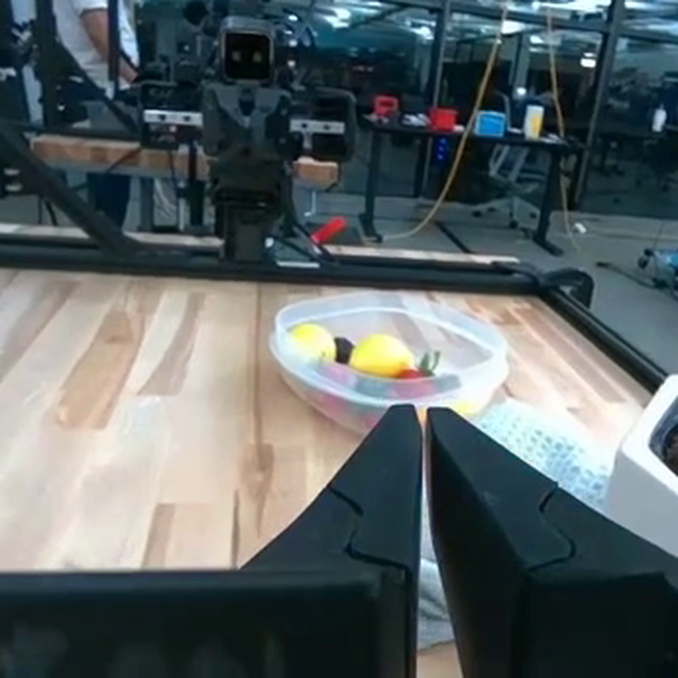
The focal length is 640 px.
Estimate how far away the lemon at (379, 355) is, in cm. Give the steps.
True size ~ 4.6 cm
Edge pixels: (352, 355), (411, 355)
Apparent size = 411 - 352 = 59 px
Depth = focal length * true size / apparent size = 640 * 4.6 / 59 = 49.9 cm
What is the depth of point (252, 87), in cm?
54.0
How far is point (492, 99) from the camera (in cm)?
464.6
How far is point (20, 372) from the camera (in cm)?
48.1
